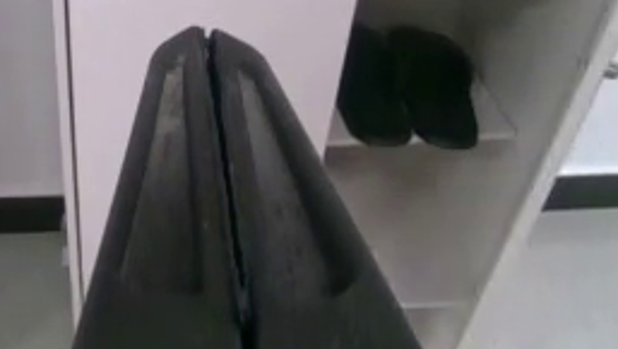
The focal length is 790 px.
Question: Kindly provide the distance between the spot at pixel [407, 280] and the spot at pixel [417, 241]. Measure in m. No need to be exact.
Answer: Around 0.07 m

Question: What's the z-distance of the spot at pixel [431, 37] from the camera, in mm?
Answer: Around 1018 mm

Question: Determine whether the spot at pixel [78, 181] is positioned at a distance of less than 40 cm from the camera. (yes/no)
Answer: No

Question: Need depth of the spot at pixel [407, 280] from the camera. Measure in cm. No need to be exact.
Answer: Around 105 cm

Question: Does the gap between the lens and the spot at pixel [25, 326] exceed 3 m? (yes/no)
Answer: No

